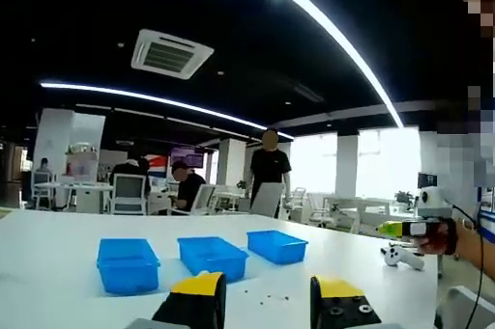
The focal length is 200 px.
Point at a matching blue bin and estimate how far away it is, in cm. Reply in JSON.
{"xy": [280, 248], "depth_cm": 52.7}
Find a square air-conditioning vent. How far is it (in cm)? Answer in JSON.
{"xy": [162, 54], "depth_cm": 188.9}
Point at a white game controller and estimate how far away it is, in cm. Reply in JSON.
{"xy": [394, 255], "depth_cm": 48.0}
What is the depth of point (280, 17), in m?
1.621
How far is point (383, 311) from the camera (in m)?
0.267
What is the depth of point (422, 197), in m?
0.334
